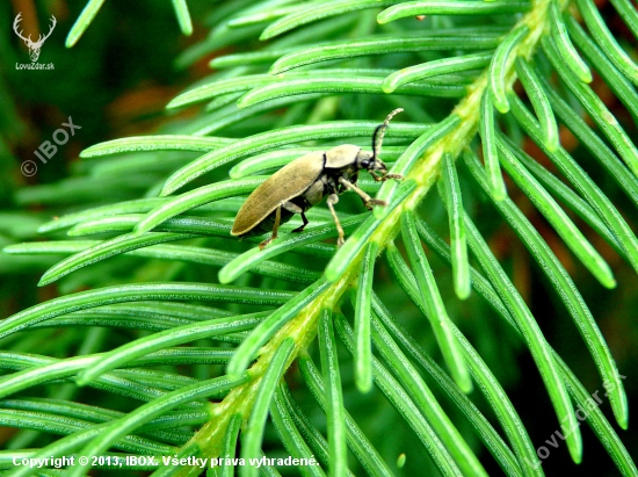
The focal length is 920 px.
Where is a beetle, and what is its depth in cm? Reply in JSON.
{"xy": [312, 187], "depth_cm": 6.2}
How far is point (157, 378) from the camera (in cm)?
5.5
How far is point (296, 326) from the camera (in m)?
0.055
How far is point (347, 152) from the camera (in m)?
0.063
